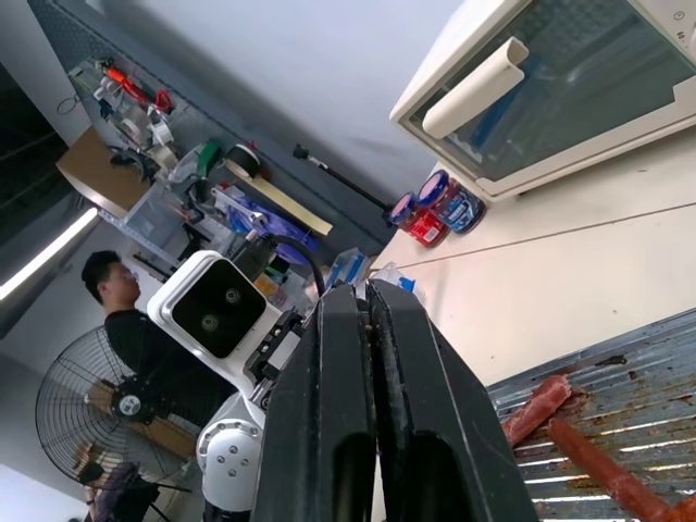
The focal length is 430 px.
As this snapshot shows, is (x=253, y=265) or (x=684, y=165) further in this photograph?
(x=684, y=165)

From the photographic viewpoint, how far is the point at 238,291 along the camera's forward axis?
9.36 inches

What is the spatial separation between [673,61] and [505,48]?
112 mm

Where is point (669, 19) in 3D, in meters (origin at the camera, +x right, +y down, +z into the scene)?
(0.210, -0.155, 0.273)

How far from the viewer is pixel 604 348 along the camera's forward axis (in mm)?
282

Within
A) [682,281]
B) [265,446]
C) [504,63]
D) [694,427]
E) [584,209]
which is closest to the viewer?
[265,446]

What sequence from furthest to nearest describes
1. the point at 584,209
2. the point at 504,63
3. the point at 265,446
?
the point at 584,209
the point at 504,63
the point at 265,446

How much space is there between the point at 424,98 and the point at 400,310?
1.425ft

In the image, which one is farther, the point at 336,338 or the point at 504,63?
the point at 504,63

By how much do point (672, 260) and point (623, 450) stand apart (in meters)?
0.136

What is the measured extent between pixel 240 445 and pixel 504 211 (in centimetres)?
44.0

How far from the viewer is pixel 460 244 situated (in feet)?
2.076

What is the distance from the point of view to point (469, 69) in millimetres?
397

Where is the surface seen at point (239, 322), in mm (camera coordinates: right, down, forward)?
(-56, 35, 238)

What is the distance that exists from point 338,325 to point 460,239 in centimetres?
59.5

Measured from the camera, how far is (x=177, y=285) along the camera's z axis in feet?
0.739

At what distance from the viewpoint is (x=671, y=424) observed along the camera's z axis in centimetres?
22.1

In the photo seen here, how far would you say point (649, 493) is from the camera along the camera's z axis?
0.204 m

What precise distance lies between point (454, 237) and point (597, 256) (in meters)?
0.308

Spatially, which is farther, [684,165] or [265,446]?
[684,165]

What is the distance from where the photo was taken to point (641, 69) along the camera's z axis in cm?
31.1

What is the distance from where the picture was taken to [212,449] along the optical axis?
0.284 meters

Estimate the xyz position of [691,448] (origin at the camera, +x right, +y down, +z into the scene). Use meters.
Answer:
(0.170, 0.092, 0.207)
